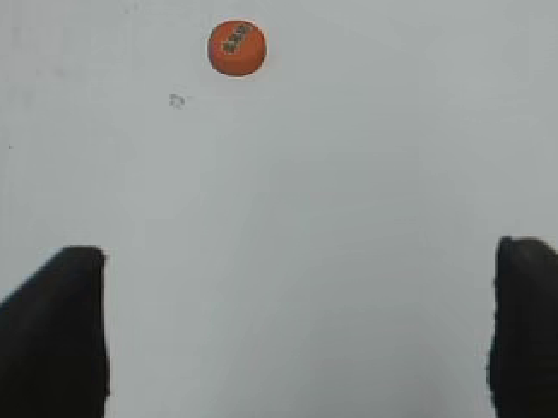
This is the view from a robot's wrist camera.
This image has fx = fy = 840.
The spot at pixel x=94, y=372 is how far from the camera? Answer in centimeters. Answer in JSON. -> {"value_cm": 11.4}
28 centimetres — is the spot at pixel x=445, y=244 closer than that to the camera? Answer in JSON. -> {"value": false}
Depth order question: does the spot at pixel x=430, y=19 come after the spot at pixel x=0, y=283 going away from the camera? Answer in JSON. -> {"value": true}
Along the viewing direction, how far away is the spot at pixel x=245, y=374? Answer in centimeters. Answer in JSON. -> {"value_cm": 34.3}
